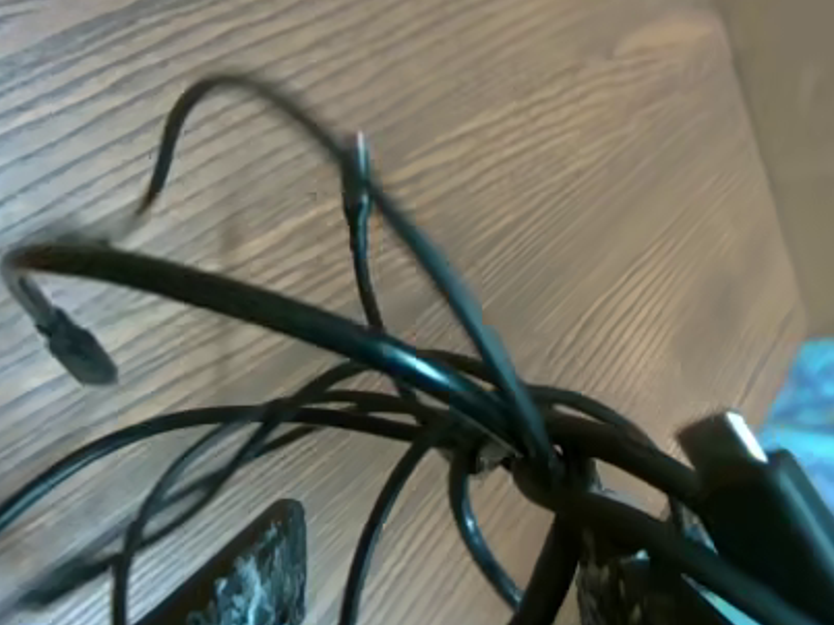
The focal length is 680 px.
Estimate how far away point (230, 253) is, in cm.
31.3
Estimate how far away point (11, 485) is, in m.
0.24
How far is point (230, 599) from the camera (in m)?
0.07
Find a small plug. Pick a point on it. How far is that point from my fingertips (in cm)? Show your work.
Where the fingertips would meet: at (444, 539), depth ≈ 9.5 cm
Small plug: at (79, 352), depth ≈ 26.5 cm
Forward = object depth − fingertip depth = 26.5 − 9.5 = 17.0 cm
Right of the fingertips ≈ -14.6 cm
Down from the fingertips ≈ -1.3 cm
Total distance = √(forward² + right² + down²) = √(17.0² + (-14.6)² + (-1.3)²) = 22.4 cm
